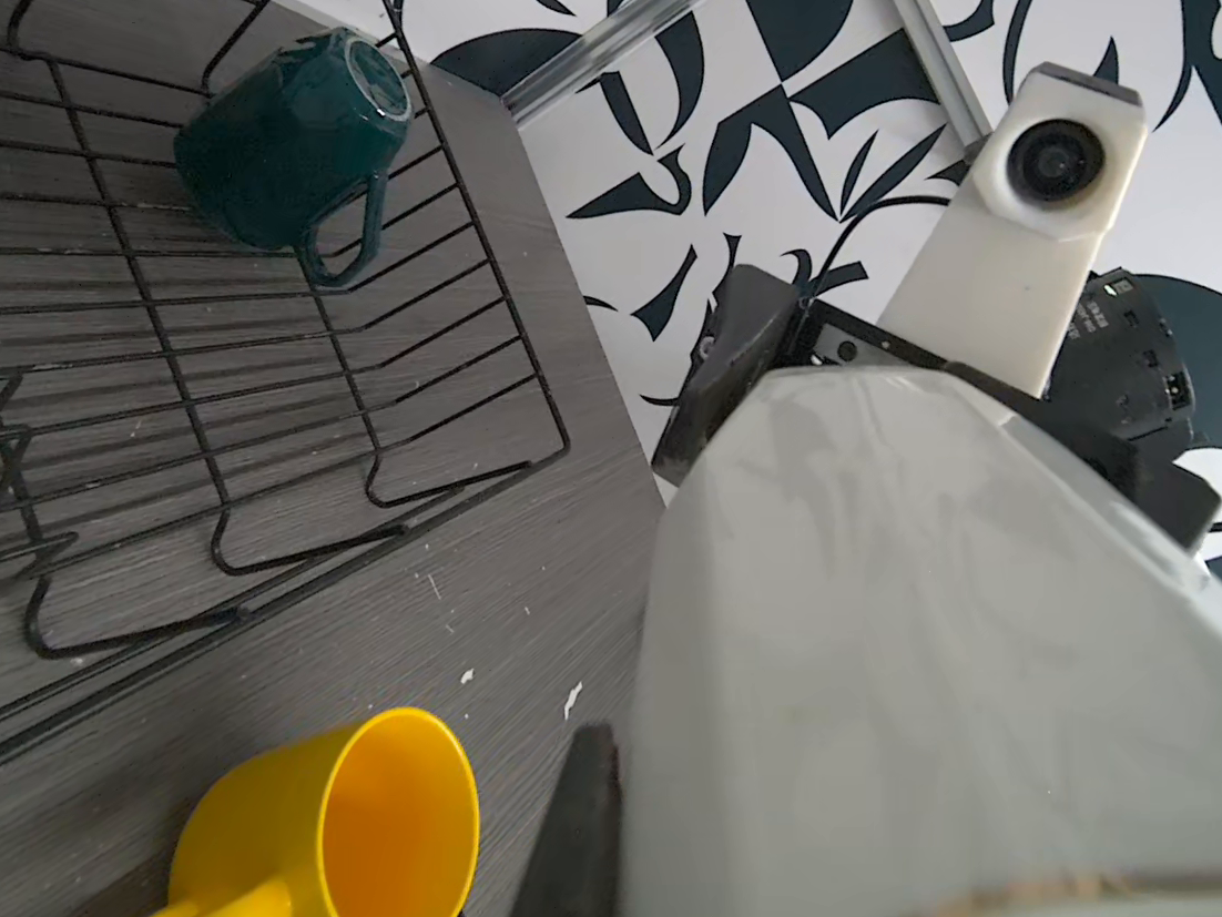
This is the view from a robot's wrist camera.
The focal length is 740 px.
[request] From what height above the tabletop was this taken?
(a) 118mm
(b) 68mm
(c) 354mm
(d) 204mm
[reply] c
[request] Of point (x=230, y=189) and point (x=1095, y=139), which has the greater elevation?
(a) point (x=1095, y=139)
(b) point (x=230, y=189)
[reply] a
